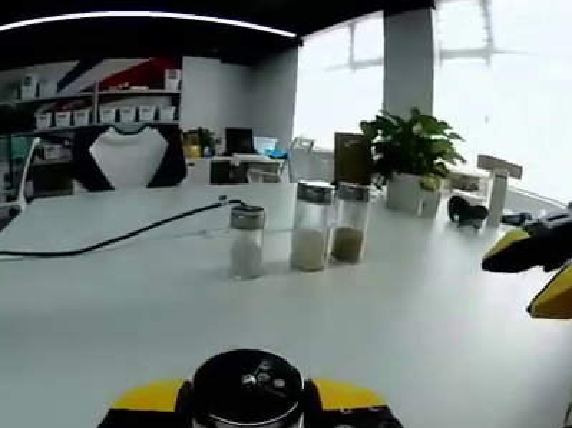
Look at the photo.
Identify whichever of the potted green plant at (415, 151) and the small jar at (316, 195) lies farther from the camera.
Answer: The potted green plant.
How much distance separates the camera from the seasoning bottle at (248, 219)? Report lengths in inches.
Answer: About 14.6in.
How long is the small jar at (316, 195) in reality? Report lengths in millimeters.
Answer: About 128mm.
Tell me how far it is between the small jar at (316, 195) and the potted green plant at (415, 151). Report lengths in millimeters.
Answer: About 680mm.
